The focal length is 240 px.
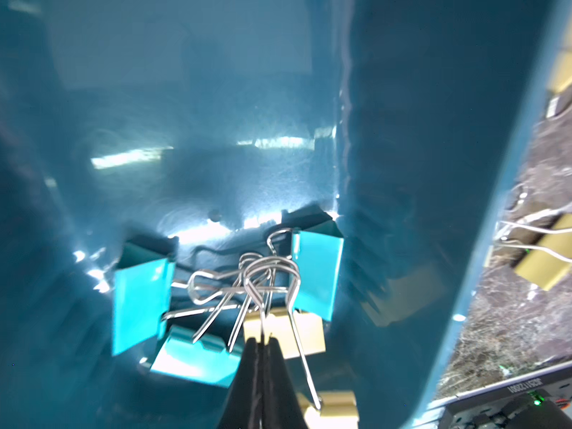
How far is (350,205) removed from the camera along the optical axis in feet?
0.427

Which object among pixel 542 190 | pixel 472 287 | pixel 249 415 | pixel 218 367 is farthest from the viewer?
pixel 542 190

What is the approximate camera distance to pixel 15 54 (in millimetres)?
71

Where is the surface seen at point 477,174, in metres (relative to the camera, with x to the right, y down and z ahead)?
(0.053, -0.010, 0.073)

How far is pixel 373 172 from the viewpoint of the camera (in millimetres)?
113

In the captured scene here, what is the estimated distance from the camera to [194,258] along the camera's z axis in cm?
12.4

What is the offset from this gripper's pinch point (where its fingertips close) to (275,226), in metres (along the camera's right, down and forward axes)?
(0.003, -0.044, 0.034)

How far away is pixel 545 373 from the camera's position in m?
0.323

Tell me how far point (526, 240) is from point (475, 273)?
0.165 meters

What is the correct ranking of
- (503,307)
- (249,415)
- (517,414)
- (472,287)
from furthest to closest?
(517,414)
(503,307)
(472,287)
(249,415)

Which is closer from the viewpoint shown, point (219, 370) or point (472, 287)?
point (472, 287)

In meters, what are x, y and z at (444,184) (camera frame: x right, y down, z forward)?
(0.051, -0.009, 0.084)

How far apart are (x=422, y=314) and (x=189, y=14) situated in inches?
5.47

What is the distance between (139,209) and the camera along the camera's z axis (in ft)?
0.343

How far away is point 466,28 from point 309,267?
99mm

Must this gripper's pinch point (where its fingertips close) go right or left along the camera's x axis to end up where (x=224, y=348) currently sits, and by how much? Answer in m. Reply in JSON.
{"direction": "left", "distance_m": 0.027}

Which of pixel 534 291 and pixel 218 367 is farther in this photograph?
pixel 534 291

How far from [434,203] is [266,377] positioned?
78 mm

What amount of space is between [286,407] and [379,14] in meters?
0.119

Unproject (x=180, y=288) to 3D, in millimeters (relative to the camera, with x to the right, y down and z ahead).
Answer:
(-59, 39, 128)

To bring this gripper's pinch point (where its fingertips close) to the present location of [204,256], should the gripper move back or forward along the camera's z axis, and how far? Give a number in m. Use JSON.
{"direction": "forward", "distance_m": 0.030}

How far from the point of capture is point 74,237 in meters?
0.100

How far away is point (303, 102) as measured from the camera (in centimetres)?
10.5

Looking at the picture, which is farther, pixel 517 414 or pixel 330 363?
pixel 517 414

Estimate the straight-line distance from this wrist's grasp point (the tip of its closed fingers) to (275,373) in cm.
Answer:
2.5

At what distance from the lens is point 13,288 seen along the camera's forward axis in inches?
2.99

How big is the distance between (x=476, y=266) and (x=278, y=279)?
89 millimetres
